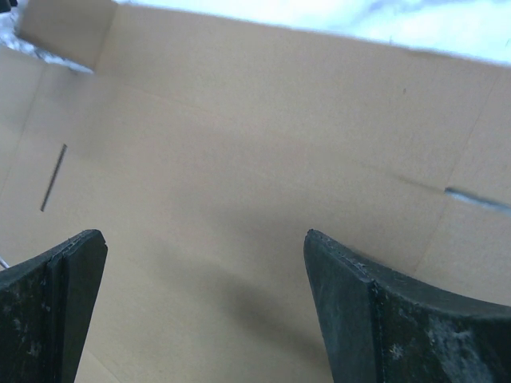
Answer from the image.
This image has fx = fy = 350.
The cardboard at pixel x=247, y=132 lies to the gripper's right.
The depth at the cardboard at pixel x=247, y=132 is twenty-one centimetres.
